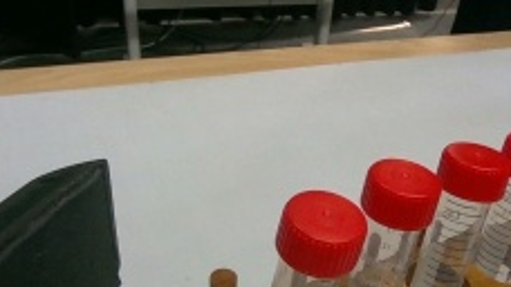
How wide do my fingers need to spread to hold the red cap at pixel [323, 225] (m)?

0.019

